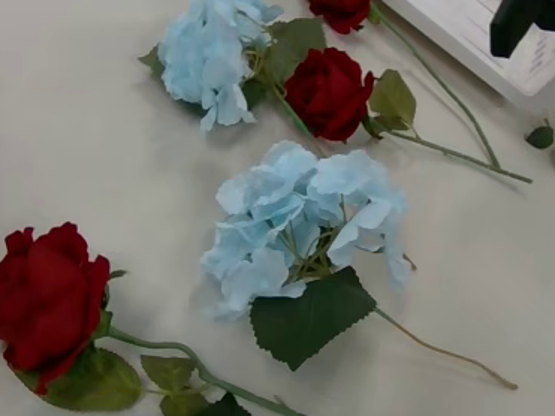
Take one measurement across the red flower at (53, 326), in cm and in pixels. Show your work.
Real span ≈ 8.6 cm
Endpoints: (53, 229), (53, 379)
Span in the image = 379 - 229 = 150 px
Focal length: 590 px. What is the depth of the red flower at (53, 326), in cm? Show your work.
Depth = focal length * real span / span in the image = 590 * 8.6 / 150 = 33.8 cm
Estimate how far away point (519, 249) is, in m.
0.639
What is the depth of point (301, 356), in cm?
34.7
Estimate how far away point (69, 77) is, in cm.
46.3
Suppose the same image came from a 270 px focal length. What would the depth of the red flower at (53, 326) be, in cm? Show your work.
Depth = focal length * real span / span in the image = 270 * 8.6 / 150 = 15.5 cm
